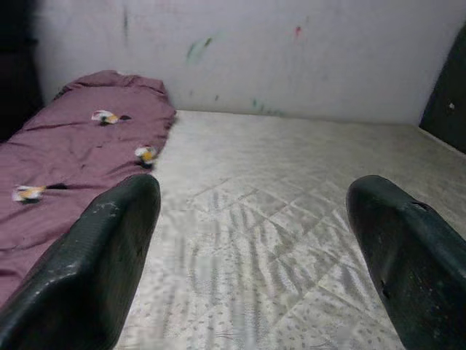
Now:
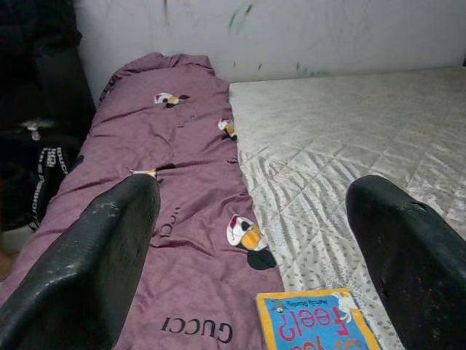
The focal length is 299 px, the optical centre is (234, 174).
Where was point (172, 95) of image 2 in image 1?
[112, 114]
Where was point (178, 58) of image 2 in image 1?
[132, 79]
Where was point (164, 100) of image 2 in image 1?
[103, 117]
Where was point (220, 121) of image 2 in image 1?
[139, 147]
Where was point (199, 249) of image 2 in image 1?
hidden
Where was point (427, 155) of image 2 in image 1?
[332, 213]
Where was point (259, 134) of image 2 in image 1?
[179, 166]
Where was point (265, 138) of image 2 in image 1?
[181, 171]
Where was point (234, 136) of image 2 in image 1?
[150, 165]
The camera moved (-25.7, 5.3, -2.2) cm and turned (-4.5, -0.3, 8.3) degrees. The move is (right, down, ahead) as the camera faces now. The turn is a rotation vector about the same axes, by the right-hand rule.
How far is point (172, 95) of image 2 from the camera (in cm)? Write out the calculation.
In image 1: (112, 114)
Lens distortion: small
Without the rotation = (112, 114) rotated by (4.5, 0.3, -8.3) degrees = (103, 108)
Disparity in x = 103 − 172 = -69 px
Pixels from centre = 103 − 234 = -131 px
Depth = (focal length × move right − pixels from centre × move ahead) ÷ disparity = (299 × (-25.7) − (-131) × (-2.2)) ÷ (-69) = (-7684.3 − 288.2) ÷ (-69) = -7972.5 ÷ (-69) = 115.5 cm
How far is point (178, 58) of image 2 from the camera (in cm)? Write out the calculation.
In image 1: (132, 79)
Lens distortion: small
Without the rotation = (132, 79) rotated by (4.5, 0.3, -8.3) degrees = (116, 69)
Disparity in x = 116 − 178 = -62 px
Pixels from centre = 116 − 234 = -118 px
Depth = (focal length × move right − pixels from centre × move ahead) ÷ disparity = (299 × (-25.7) − (-118) × (-2.2)) ÷ (-62) = (-7684.3 − 259.6) ÷ (-62) = -7943.9 ÷ (-62) = 128.1 cm
